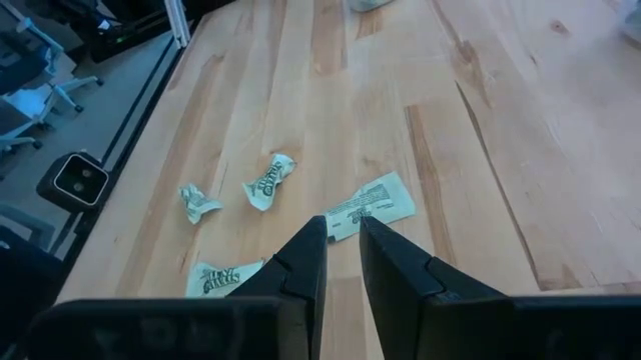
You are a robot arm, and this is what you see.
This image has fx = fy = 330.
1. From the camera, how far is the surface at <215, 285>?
21.7 centimeters.
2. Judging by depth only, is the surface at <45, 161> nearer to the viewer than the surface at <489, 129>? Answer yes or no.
No.
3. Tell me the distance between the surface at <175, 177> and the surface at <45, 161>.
306.0 centimeters.
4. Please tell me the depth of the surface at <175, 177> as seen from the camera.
32.4 centimeters.
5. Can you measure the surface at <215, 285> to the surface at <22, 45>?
366.9 centimeters.
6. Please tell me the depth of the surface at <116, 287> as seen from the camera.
26.3 centimeters.
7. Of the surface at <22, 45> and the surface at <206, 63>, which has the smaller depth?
The surface at <206, 63>.
